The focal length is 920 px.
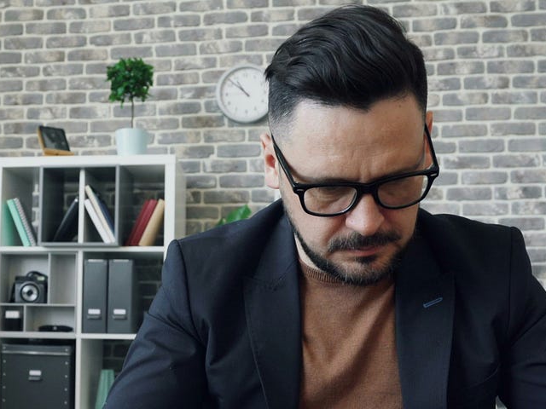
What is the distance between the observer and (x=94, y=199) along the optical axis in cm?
413

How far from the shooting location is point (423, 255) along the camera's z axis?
4.68 ft

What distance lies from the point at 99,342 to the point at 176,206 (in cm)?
76

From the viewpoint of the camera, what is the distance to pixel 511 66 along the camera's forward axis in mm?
4563

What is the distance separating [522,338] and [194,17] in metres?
3.56

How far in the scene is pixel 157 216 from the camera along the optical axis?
164 inches

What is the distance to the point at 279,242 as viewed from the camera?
1.47 m

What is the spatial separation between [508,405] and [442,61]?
11.2 feet

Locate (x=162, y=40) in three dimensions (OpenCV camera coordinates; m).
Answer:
(-0.56, -0.83, 4.64)

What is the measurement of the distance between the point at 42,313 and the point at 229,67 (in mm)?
1525

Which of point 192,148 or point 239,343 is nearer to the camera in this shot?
point 239,343

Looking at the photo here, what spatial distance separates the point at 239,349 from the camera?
1361mm

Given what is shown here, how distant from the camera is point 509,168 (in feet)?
14.8

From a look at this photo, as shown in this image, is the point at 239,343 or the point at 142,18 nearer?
the point at 239,343

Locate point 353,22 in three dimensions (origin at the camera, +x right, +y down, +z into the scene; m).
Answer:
(0.11, -0.25, 1.30)

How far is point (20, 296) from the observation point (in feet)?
13.8

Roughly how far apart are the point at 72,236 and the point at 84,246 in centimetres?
12

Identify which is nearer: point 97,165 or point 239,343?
point 239,343

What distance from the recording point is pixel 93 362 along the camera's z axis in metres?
4.26

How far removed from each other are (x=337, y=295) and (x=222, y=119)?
3.20 m

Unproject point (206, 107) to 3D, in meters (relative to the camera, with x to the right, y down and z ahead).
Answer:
(-0.33, -0.48, 4.59)
